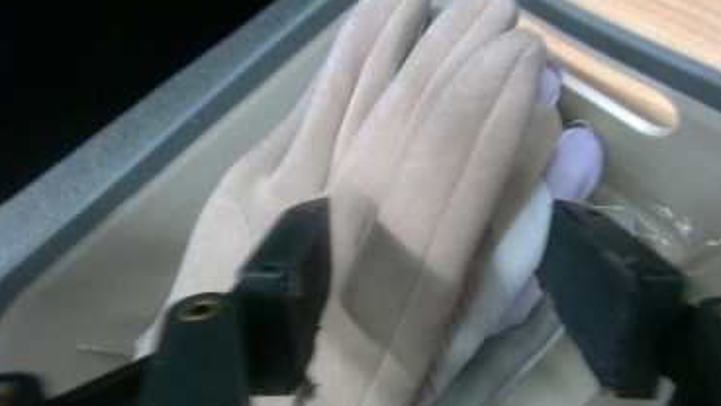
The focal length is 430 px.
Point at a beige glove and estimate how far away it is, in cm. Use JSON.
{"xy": [402, 140], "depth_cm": 11.8}
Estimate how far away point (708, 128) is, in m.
0.13
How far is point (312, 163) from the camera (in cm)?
12.6
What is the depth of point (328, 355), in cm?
9.6
